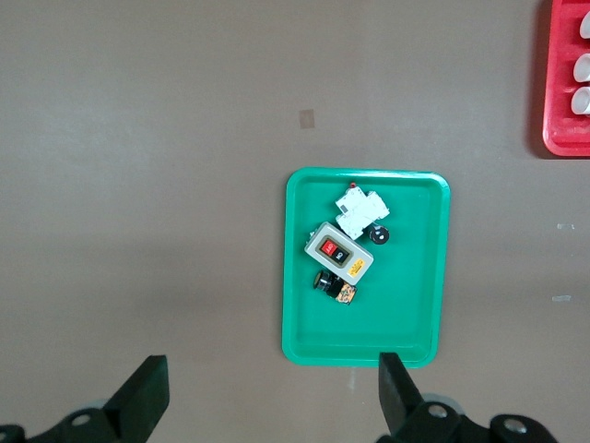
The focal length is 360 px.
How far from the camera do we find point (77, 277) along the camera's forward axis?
619mm

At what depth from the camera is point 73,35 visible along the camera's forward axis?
57.2cm

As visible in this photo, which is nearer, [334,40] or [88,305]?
[334,40]

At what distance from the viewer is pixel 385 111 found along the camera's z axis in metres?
0.58

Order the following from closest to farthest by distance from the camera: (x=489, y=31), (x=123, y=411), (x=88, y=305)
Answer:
(x=123, y=411), (x=489, y=31), (x=88, y=305)

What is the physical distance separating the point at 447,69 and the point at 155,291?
615 millimetres

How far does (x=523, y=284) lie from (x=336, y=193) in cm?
36.3

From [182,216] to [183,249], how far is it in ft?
0.19

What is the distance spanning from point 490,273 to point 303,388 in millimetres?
386

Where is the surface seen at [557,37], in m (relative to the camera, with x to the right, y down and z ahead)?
(0.406, -0.294, 0.555)

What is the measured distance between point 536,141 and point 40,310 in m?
0.90

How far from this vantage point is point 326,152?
59.2cm

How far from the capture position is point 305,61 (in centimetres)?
57.5

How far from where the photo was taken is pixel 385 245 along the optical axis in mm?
606

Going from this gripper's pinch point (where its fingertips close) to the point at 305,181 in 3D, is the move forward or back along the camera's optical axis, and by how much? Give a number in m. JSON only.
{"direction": "forward", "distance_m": 0.422}

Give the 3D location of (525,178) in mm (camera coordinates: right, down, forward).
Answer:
(383, -79, 595)

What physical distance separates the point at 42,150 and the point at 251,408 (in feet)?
1.88

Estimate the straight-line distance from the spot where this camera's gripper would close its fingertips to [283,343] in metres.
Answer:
0.46

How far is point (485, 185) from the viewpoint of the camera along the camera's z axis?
59.7cm

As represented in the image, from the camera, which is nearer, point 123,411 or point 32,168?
point 123,411

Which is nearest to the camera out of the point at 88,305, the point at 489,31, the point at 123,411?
the point at 123,411

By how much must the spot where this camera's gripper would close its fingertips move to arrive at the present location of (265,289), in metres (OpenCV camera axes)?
(-0.047, 0.048, 0.455)

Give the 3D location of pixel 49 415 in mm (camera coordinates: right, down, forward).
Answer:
(-455, 348, 649)

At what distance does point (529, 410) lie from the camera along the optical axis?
0.64 metres

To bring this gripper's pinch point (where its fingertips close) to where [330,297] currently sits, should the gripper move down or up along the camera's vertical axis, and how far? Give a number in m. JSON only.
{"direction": "down", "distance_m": 0.062}

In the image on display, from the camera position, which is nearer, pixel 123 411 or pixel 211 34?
pixel 123 411

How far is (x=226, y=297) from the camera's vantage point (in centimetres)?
62.2
